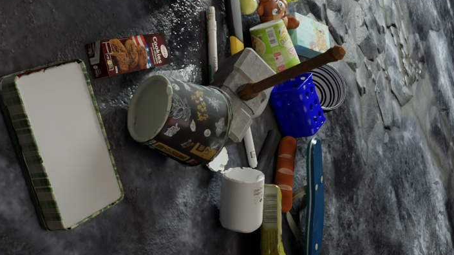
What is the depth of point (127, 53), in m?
0.878
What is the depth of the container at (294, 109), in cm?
126.7
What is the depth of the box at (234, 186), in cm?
105.0
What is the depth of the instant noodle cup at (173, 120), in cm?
89.9
